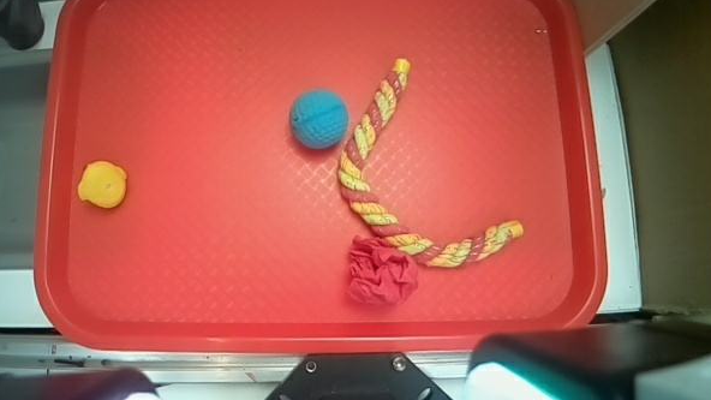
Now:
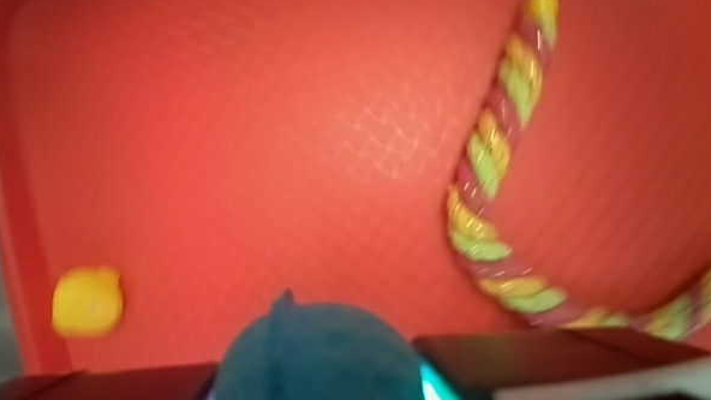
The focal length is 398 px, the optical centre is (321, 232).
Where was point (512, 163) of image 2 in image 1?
[376, 142]
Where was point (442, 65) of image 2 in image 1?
[347, 89]
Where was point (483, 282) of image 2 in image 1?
[354, 204]
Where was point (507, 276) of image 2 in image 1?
[367, 201]
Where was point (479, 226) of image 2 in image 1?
[356, 171]
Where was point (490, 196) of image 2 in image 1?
[363, 156]
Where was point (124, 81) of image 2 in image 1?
[165, 59]
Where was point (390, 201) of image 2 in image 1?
[309, 154]
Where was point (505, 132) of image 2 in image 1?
[373, 125]
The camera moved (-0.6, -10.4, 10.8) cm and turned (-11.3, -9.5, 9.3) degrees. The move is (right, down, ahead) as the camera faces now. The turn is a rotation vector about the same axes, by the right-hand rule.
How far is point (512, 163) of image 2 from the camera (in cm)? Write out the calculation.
In image 1: (376, 142)
Lens distortion: small
With the camera's turn undone = (376, 142) rotated by (11.3, 9.5, -9.3) degrees = (428, 35)
Shift in y = 35 - 163 = -128 px
Pixels from centre = 35 - 232 = -197 px
Depth = (focal length * move down - pixels from centre * move ahead) / shift = (398 * (-10.4) - (-197) * 10.8) / (-128) = (-4139.2 - (-2127.6)) / (-128) = -2011.6 / (-128) = 15.7 cm
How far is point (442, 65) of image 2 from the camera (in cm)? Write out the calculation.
In image 1: (347, 89)
Lens distortion: small
With the camera's turn undone = (347, 89) rotated by (11.3, 9.5, -9.3) degrees = (387, -20)
Shift in y = -20 - 65 = -85 px
Pixels from centre = -20 - 232 = -252 px
Depth = (focal length * move down - pixels from centre * move ahead) / shift = (398 * (-10.4) - (-252) * 10.8) / (-85) = (-4139.2 - (-2721.6)) / (-85) = -1417.6 / (-85) = 16.7 cm
